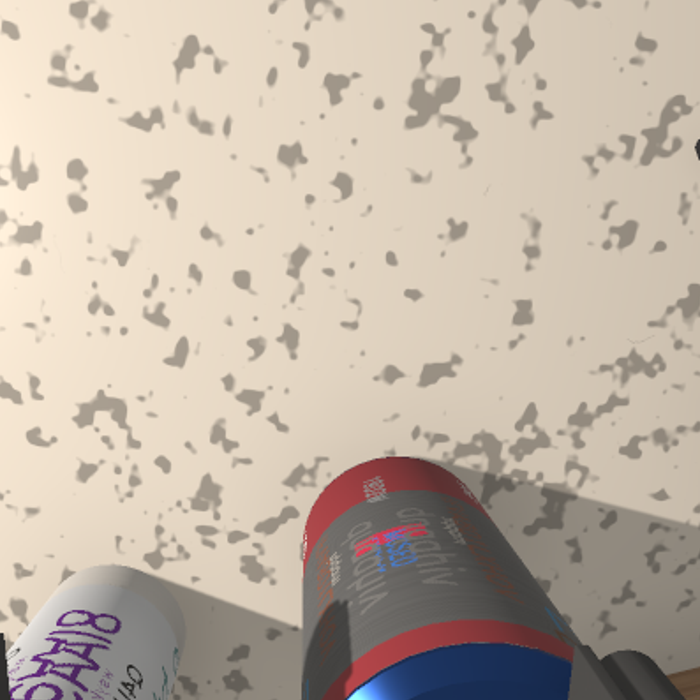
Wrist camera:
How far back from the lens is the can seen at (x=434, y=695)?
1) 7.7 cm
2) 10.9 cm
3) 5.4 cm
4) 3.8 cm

2) 10.9 cm

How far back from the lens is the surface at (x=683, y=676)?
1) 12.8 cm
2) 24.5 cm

2) 24.5 cm

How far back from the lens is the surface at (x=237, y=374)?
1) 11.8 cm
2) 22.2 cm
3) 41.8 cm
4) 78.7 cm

2) 22.2 cm

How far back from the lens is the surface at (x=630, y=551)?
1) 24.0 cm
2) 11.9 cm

1) 24.0 cm

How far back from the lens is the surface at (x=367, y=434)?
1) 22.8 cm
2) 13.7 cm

1) 22.8 cm

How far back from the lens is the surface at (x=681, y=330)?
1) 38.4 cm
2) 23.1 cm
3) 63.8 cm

2) 23.1 cm

